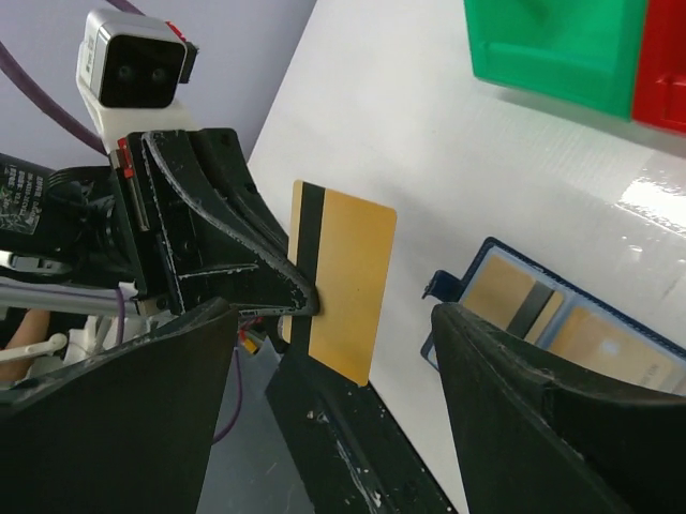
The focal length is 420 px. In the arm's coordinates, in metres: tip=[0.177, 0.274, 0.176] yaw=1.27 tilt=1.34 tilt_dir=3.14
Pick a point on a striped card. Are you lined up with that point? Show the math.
Striped card: at (341, 281)
Going straight down, the gripper lands at: (384, 317)
Error right in the picture: about -0.016 m
Error up in the picture: about 0.017 m
Picture right, in the arm's axes = (cos(yaw), sin(yaw)) = (cos(1.27), sin(1.27)) = (0.296, 0.955)
Picture up, in the arm's axes = (-sin(yaw), cos(yaw)) = (-0.955, 0.296)
Move = error right * picture right + error up * picture up = -0.016 * (0.296, 0.955) + 0.017 * (-0.955, 0.296) = (-0.021, -0.010) m
Goal = tip + move = (0.177, 0.274) + (-0.021, -0.010) = (0.156, 0.264) m
Distance to move = sqrt((-0.021)^2 + (-0.010)^2) = 0.023 m
Lined up (within 0.02 m)? 0.023 >= 0.02, so no
